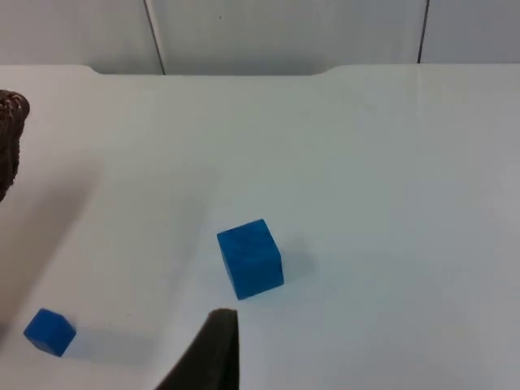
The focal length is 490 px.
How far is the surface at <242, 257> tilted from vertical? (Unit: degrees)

88°

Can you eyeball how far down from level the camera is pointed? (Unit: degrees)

45°

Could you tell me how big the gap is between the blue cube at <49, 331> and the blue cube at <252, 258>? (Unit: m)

0.151 metres

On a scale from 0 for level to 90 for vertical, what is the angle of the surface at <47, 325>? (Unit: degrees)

4°

